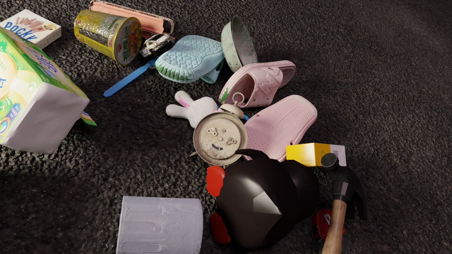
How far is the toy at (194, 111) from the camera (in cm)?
63.3
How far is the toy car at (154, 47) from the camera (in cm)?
67.1
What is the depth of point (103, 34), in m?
0.61
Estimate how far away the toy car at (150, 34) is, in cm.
74.6
